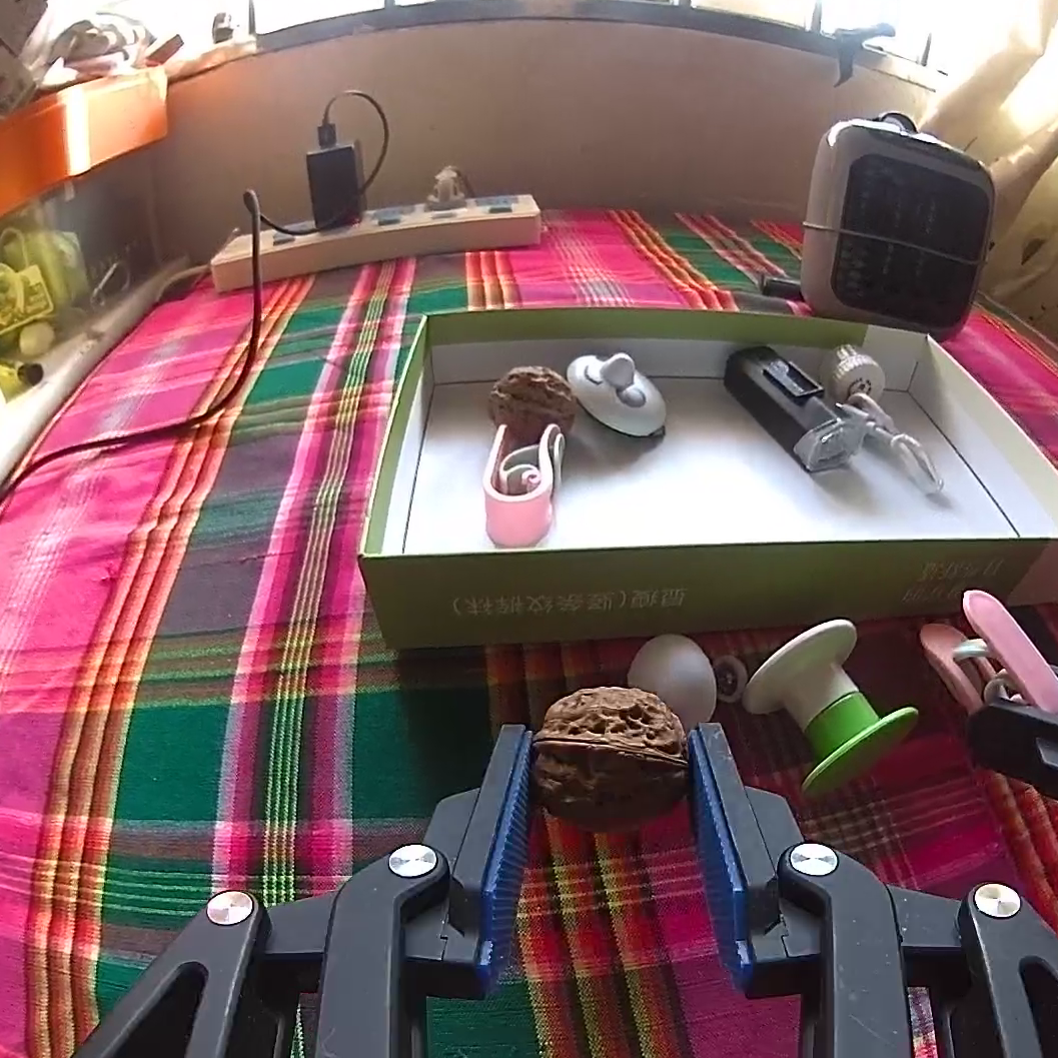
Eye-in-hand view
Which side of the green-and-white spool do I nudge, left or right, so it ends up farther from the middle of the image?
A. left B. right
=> A
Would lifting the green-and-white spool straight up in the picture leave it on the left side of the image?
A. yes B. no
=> B
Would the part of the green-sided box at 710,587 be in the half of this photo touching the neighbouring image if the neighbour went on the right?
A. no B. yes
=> B
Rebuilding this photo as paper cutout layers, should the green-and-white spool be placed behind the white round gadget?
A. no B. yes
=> A
